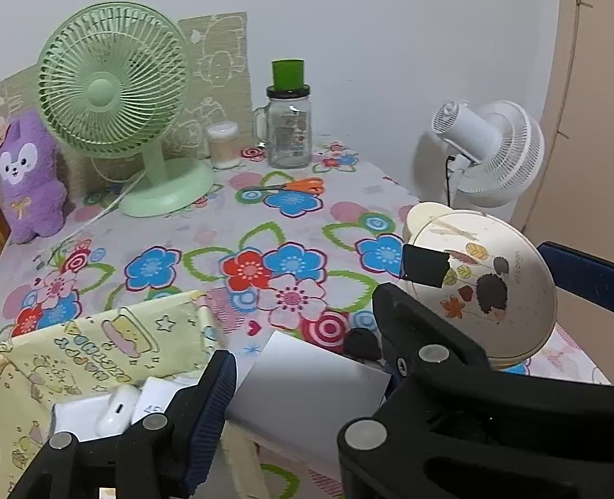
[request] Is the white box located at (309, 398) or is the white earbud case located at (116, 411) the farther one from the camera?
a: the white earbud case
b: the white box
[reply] a: the white earbud case
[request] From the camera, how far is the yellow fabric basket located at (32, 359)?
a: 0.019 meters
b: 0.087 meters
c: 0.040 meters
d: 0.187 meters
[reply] d: 0.187 meters
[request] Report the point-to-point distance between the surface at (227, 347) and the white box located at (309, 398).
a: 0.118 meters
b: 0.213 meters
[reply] b: 0.213 meters
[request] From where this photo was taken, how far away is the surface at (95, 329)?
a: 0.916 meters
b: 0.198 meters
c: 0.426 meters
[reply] b: 0.198 meters
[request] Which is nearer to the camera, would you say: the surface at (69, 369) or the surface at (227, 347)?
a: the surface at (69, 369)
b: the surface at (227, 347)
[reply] a: the surface at (69, 369)
